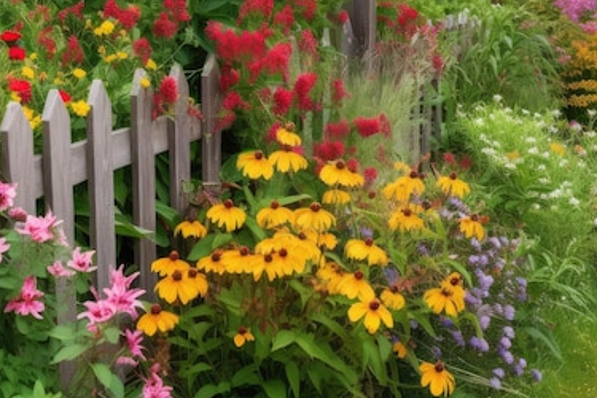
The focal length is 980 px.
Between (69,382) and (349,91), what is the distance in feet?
6.66

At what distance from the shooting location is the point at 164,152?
3510 mm

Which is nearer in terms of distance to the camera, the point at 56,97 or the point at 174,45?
the point at 56,97

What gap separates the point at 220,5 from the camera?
3.69 m

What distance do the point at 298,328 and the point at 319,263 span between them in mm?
222

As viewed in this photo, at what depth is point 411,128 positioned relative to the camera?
200 inches

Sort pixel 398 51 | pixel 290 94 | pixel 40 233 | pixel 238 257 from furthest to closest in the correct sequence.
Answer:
pixel 398 51 → pixel 290 94 → pixel 238 257 → pixel 40 233

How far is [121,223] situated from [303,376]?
0.74m

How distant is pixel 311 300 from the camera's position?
303 cm

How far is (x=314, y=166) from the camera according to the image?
3722 mm

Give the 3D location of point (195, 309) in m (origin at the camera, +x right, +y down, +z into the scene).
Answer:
(-0.32, 0.35, 3.05)

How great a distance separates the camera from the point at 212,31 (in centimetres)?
343

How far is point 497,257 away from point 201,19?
154 cm

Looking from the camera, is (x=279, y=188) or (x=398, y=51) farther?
(x=398, y=51)

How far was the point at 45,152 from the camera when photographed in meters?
2.67

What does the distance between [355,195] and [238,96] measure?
0.56 metres

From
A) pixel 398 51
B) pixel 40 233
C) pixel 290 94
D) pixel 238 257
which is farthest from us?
pixel 398 51

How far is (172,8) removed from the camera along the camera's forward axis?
3.48 meters

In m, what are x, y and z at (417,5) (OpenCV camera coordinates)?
(0.74, -1.20, 6.07)

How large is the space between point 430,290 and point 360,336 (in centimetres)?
32

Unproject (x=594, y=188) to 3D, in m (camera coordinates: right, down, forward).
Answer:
(1.68, -0.06, 5.64)

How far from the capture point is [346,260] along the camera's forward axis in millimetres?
3387
